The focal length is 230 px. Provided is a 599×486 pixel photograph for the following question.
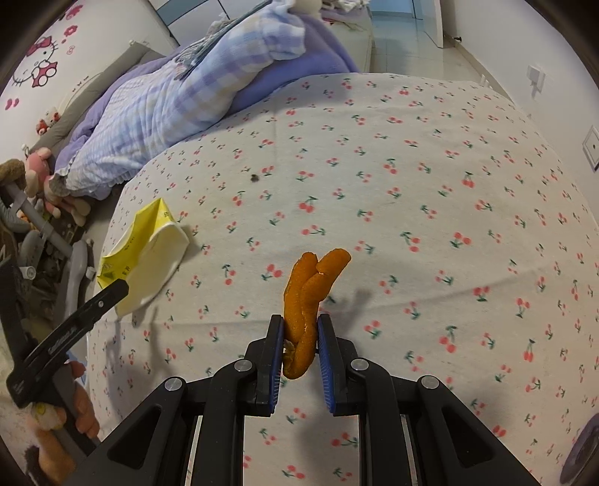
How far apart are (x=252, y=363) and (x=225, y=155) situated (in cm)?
26.5

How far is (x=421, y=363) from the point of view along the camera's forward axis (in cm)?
12.7

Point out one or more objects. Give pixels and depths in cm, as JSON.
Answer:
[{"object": "orange peel", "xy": [313, 290], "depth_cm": 11.6}, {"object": "bed", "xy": [431, 180], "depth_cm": 17.2}]

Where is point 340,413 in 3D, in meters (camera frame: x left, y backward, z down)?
(-0.013, -0.063, 0.049)

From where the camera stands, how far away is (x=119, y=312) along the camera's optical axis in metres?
0.190

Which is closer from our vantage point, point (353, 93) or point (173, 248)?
point (173, 248)

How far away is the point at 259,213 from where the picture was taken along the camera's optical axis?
205 mm

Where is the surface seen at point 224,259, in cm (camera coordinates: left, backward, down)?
(6.8, -19.8, -0.4)

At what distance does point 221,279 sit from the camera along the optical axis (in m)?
0.192

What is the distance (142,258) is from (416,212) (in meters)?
0.259

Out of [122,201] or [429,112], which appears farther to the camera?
[122,201]

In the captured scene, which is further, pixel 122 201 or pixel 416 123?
pixel 122 201

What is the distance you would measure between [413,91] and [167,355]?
1.364 ft

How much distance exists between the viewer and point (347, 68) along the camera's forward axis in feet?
0.801

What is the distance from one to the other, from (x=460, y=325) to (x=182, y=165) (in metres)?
0.380

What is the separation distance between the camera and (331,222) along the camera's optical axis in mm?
182

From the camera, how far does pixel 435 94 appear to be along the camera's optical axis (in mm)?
205

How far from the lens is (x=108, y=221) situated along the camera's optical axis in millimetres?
994
